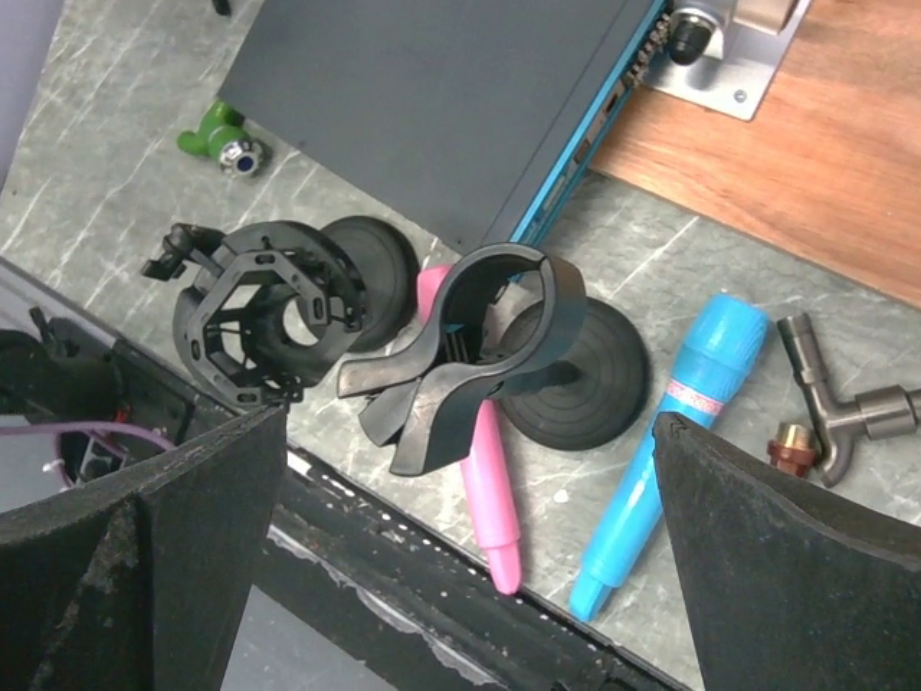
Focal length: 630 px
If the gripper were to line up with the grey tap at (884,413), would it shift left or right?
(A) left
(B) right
B
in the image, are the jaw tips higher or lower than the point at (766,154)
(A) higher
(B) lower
B
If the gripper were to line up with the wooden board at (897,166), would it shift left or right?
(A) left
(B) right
B
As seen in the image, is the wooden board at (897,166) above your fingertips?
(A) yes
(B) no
A
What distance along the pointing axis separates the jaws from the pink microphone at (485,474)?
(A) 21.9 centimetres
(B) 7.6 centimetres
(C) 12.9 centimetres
C
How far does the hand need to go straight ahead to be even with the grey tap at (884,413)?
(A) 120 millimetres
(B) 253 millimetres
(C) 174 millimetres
A
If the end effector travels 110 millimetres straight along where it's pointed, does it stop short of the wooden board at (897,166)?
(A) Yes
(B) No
A
